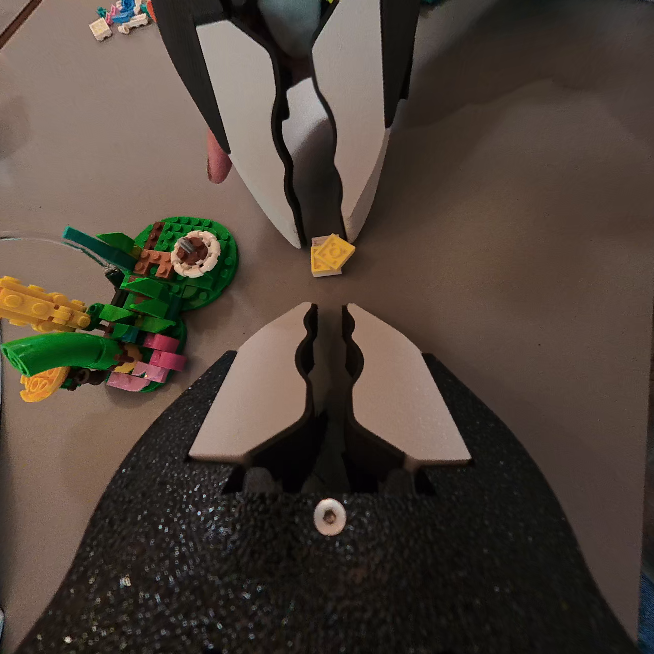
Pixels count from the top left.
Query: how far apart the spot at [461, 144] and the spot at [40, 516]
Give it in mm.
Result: 314
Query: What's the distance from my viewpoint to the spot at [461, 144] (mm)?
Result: 169
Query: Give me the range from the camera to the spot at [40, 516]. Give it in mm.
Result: 141
